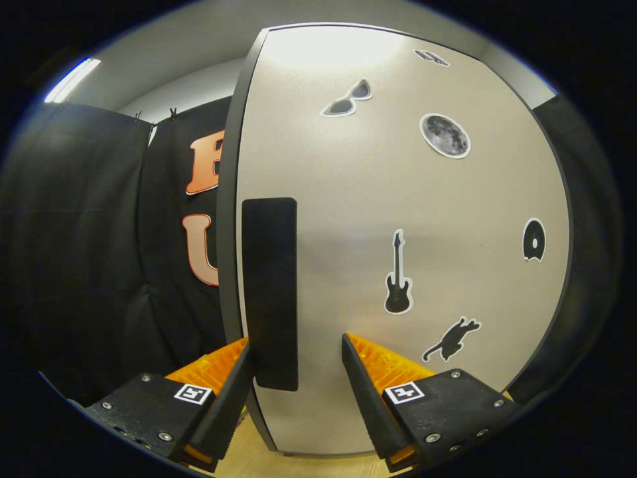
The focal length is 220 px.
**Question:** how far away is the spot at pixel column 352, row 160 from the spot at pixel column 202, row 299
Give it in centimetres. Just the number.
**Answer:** 77.3

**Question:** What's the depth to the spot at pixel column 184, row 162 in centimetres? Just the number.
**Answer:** 70.1

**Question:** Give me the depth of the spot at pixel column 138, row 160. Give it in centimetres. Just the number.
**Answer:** 68.3

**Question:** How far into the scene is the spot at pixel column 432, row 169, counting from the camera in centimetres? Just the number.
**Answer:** 16.6

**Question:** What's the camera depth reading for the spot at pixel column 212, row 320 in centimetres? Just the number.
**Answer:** 69.8

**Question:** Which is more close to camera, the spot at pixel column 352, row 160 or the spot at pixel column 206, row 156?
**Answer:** spot at pixel column 352, row 160

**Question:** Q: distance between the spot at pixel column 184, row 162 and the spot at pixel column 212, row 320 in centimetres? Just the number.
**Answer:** 72.5

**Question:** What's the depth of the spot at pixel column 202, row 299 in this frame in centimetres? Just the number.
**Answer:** 69.8

